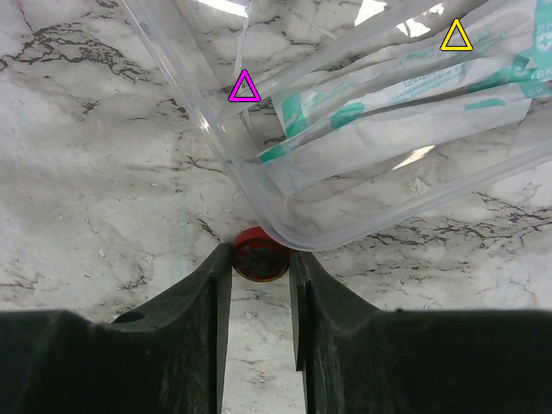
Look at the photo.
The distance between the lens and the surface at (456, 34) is 10.2 cm.
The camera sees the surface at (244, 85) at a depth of 11.8 cm.
